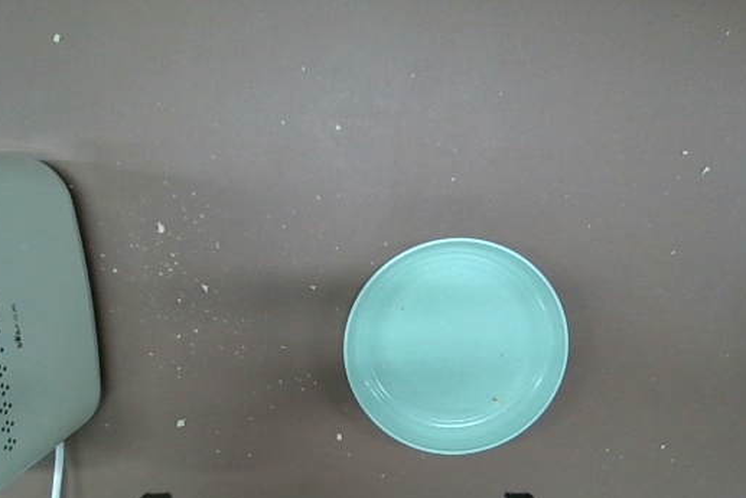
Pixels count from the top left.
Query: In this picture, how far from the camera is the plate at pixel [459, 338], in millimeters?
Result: 510
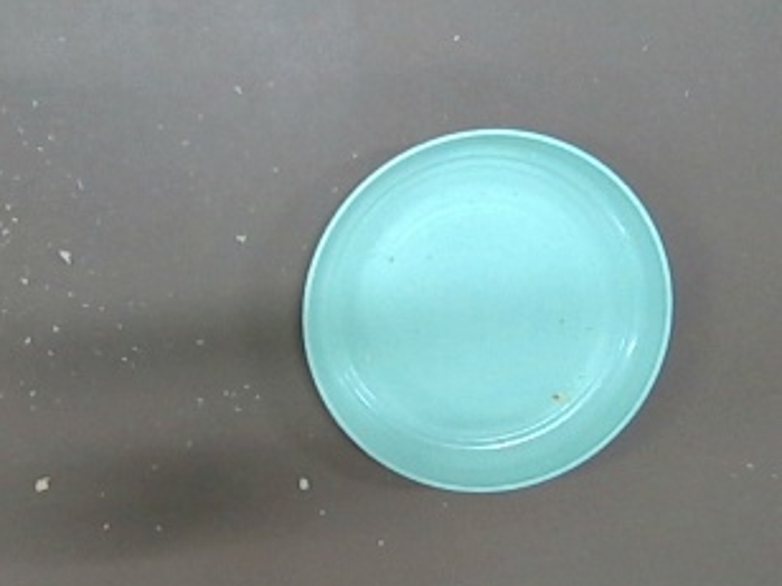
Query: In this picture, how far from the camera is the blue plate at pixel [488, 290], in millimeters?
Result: 543
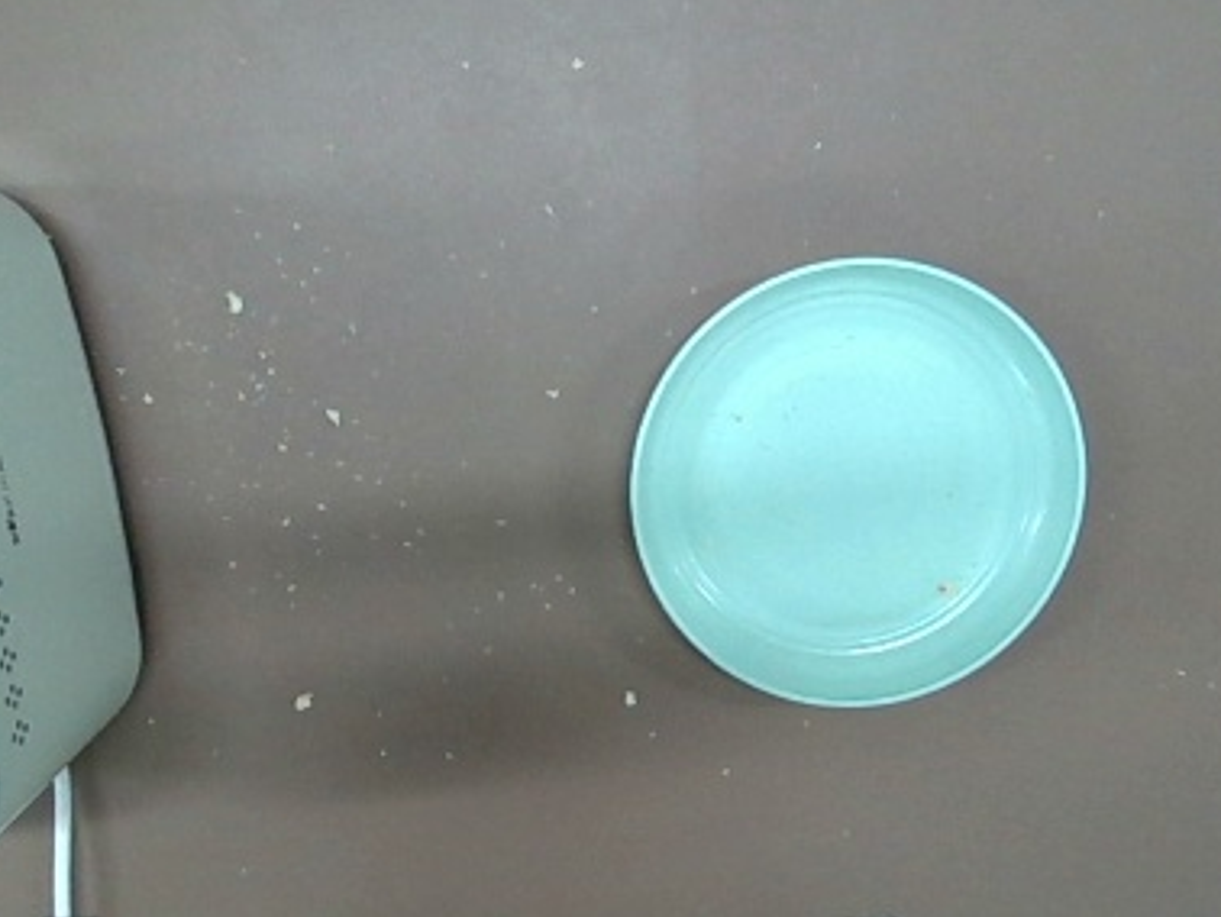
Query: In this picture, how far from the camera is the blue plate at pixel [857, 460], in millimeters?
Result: 558
